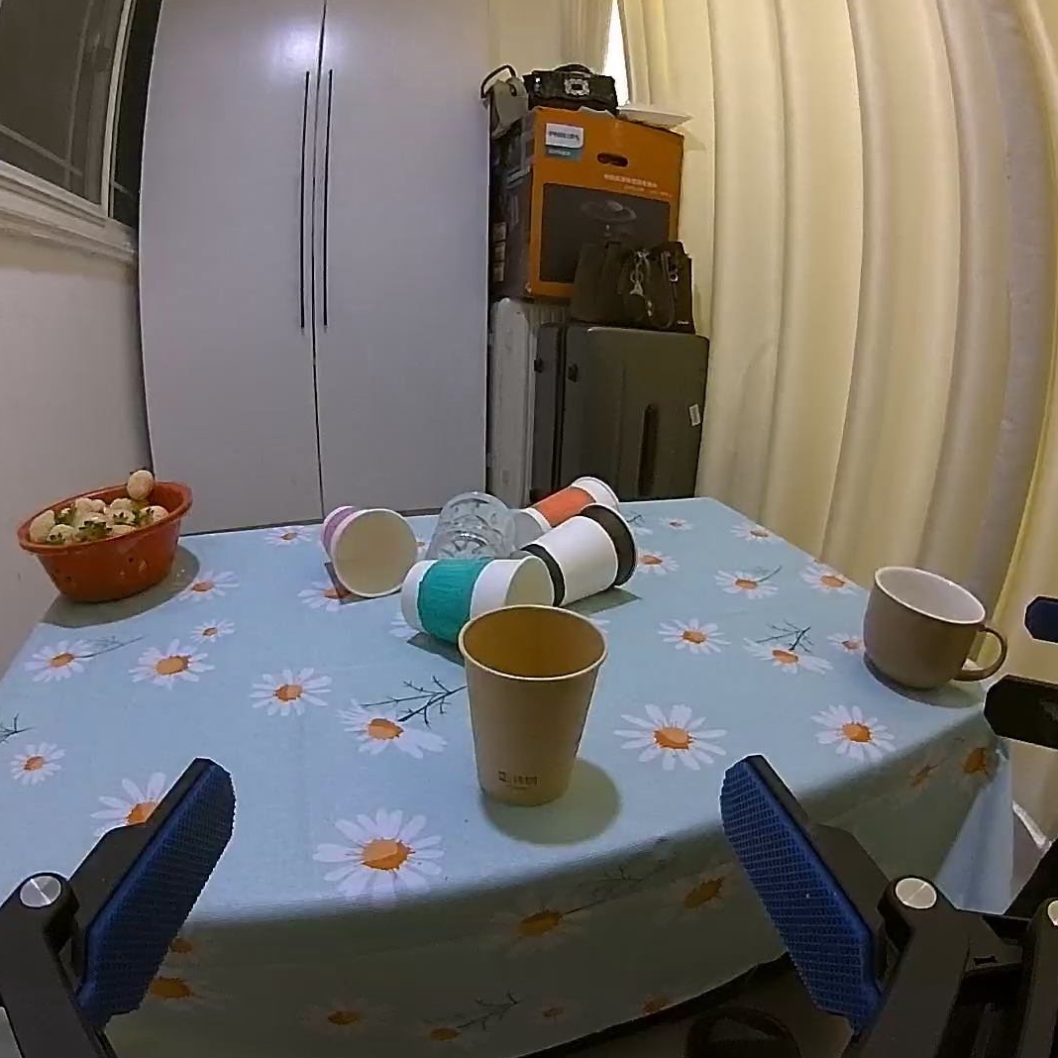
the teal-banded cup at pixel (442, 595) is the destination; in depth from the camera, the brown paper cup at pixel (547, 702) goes farther
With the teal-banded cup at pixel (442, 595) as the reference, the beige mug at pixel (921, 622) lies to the right in the picture.
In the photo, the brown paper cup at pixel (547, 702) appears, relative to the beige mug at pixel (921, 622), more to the left.
